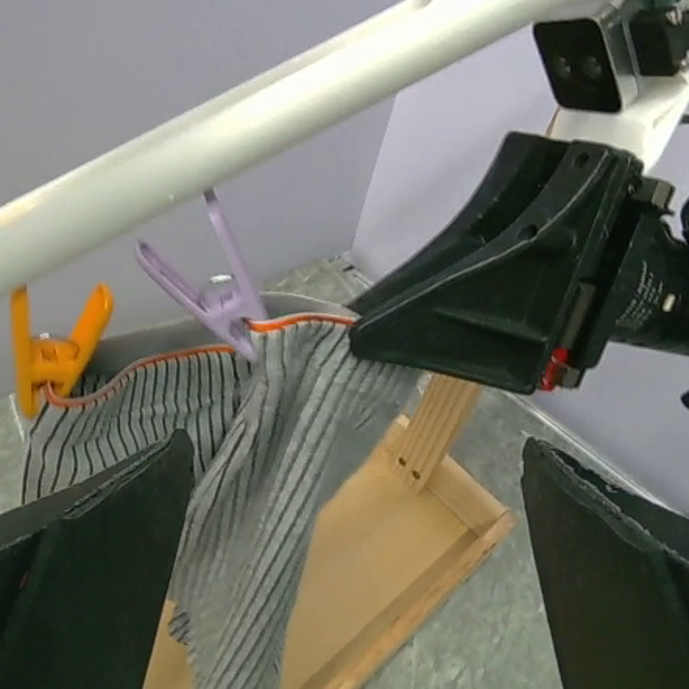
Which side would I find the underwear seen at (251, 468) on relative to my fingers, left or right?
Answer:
Left
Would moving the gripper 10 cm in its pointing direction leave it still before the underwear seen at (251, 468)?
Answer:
No
